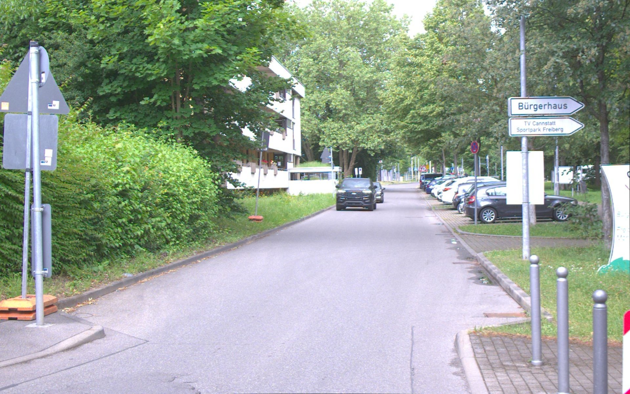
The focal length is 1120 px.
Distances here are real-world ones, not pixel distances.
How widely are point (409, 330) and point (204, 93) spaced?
18.4 meters

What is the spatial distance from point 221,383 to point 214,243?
16148 millimetres

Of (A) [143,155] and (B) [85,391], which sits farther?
(A) [143,155]

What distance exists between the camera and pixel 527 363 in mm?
9670

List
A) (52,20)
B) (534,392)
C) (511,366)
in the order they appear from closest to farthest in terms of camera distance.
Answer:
(534,392) → (511,366) → (52,20)

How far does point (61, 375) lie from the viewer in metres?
9.38

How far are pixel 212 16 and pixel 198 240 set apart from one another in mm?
6375

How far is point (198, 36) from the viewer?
89.4ft

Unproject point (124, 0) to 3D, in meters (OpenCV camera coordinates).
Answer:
(-4.49, -4.55, 26.73)

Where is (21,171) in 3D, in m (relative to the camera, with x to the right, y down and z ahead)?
(-3.17, -0.24, 12.23)

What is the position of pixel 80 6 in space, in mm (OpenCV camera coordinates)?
(-5843, -4664, 28280)

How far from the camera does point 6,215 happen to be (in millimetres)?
13733

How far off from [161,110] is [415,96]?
1282 inches

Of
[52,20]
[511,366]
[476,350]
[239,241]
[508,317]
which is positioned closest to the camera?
[511,366]

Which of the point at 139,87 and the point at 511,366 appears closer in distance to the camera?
the point at 511,366

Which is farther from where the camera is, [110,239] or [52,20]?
[52,20]

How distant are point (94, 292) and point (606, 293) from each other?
22.2 feet

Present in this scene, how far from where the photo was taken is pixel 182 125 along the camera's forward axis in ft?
92.5

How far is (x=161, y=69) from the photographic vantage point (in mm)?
27480

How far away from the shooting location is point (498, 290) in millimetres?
17155

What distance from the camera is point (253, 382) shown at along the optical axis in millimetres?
9085

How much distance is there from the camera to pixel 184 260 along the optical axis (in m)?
21.0

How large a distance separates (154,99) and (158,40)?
12.6 ft
